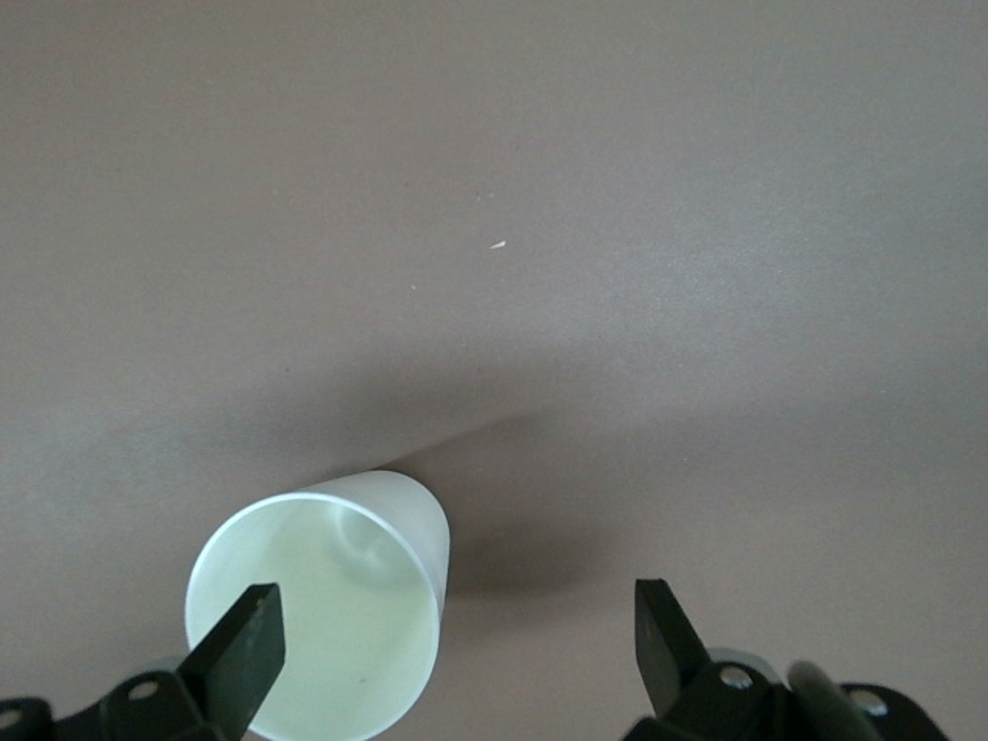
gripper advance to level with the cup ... 0.090 m
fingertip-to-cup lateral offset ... left by 0.049 m
